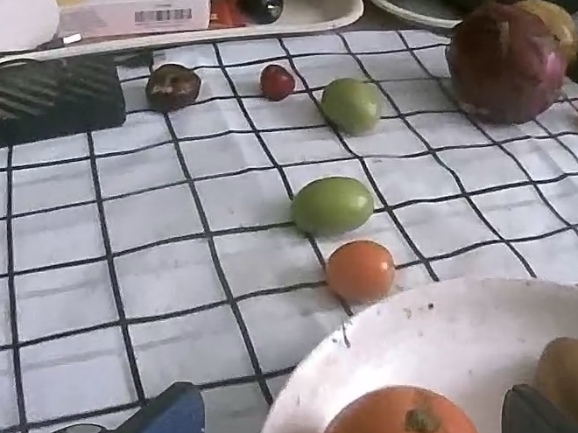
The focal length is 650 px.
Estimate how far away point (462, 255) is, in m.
0.31
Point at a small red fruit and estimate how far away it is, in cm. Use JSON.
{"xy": [276, 82], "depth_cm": 38.5}
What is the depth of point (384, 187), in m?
0.34
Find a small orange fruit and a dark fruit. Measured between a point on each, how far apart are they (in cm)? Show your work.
Small orange fruit: at (359, 271), depth ≈ 27.1 cm
Dark fruit: at (173, 87), depth ≈ 35.9 cm
Gap across the image ≈ 14.8 cm
Depth gap = 35.9 - 27.1 = 8.8 cm
Total distance = √(gap across the image² + depth gap²) = √(14.8² + 8.8²) = 17.2 cm
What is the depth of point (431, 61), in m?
0.46
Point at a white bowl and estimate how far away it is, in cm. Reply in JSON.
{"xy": [447, 328], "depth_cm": 25.0}
